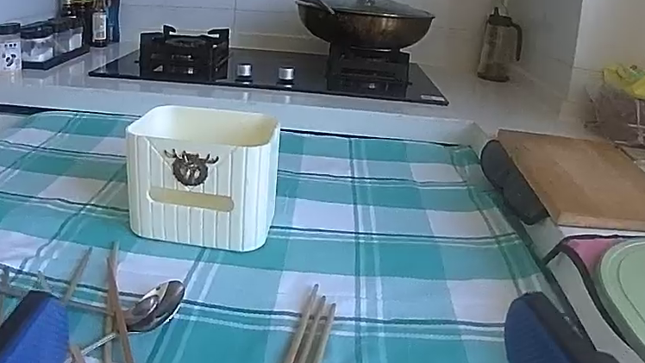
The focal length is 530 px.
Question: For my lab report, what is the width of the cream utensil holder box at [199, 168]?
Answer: 163 mm

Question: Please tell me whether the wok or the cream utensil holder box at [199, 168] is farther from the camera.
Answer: the wok

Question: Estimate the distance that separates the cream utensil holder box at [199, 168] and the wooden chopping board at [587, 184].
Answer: 484 mm

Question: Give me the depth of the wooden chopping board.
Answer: 604 mm

